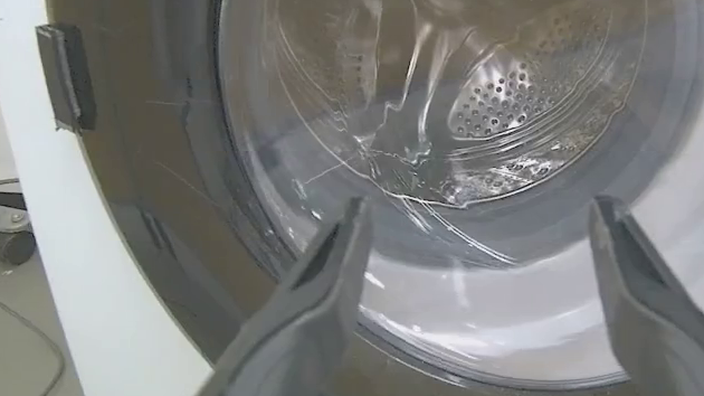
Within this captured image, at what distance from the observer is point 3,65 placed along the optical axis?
0.391 metres

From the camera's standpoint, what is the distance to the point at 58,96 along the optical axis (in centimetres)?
35.4

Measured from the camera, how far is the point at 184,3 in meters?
0.339

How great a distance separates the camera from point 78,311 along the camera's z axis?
1.615 feet

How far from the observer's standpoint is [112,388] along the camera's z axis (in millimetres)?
534

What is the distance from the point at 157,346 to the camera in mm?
500

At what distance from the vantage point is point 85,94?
13.95 inches
